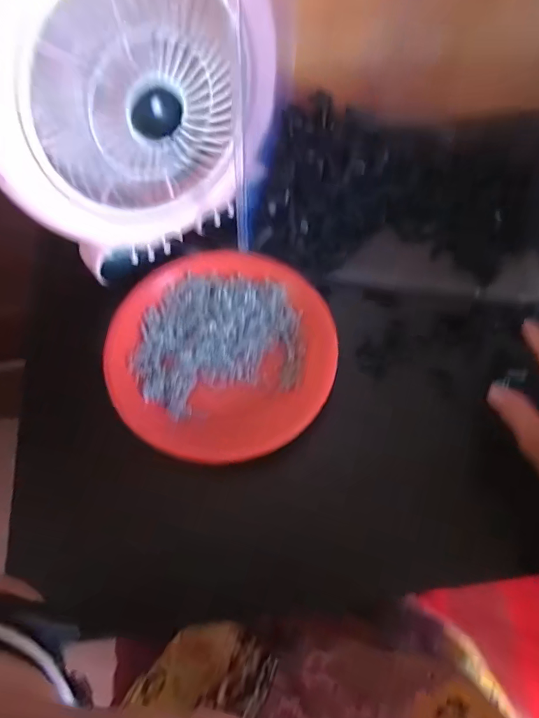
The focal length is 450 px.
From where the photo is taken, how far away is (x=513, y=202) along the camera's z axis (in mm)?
462

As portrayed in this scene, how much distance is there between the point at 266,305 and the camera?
425mm

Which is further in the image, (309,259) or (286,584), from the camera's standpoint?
(309,259)

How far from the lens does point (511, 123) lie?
46.2cm

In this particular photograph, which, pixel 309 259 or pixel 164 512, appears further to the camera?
pixel 164 512

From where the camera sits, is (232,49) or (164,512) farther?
(164,512)

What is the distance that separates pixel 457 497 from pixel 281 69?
415mm

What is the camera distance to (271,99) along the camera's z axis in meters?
0.417

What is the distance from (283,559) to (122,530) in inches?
8.30

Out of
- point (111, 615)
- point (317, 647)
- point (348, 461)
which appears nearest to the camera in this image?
point (317, 647)

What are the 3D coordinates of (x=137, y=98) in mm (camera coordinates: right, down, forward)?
(-95, -187, 341)

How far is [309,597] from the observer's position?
0.359 m

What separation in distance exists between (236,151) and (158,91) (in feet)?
0.303

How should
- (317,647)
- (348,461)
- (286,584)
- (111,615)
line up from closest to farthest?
(317,647), (286,584), (348,461), (111,615)

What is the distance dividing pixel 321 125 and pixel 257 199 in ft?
0.322

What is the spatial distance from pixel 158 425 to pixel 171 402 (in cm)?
2.6

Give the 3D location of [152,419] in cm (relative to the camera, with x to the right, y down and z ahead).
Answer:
(-9.8, 5.2, 37.7)

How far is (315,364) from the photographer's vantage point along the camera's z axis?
0.399m

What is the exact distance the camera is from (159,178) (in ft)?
1.329

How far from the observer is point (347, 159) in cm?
46.8

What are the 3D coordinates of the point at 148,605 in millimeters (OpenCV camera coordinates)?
(-137, 280, 495)

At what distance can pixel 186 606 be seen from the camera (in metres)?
0.522

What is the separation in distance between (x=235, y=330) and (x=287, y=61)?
0.252 m
